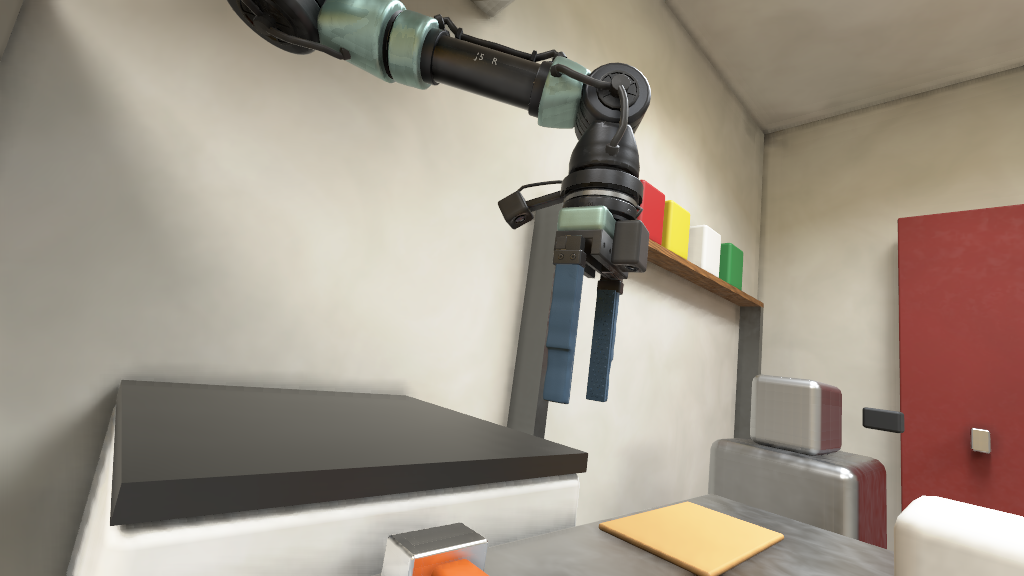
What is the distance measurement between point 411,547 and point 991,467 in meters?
2.72

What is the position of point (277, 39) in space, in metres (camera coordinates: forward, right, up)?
(0.380, -0.209, 0.221)

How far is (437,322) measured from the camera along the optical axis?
1205 millimetres

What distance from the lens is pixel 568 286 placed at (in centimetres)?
30.6

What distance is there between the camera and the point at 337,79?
103.5cm

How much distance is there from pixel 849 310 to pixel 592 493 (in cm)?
205.2

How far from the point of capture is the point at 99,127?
750 millimetres

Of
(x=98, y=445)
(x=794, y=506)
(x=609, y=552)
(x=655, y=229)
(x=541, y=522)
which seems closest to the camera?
(x=609, y=552)

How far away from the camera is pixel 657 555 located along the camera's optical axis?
57.8cm

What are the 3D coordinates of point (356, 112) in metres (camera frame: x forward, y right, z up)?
(1.065, -0.388, 0.438)

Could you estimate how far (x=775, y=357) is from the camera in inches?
110.01

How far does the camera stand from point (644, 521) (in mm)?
687

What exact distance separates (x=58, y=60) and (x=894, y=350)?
11.214 feet

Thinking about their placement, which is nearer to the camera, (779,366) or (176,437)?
(176,437)

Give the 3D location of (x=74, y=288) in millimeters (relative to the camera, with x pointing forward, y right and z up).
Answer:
(723, -741, -1)

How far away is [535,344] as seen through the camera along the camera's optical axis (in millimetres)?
1353

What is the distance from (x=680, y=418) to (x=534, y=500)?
1.79 meters

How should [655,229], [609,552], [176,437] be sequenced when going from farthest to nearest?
[655,229], [609,552], [176,437]

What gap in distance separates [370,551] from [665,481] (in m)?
1.93

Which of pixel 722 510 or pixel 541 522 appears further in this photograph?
pixel 722 510

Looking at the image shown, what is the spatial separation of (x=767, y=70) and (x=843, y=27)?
399mm

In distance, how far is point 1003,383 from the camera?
1910mm

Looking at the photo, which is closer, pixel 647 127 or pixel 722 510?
pixel 722 510
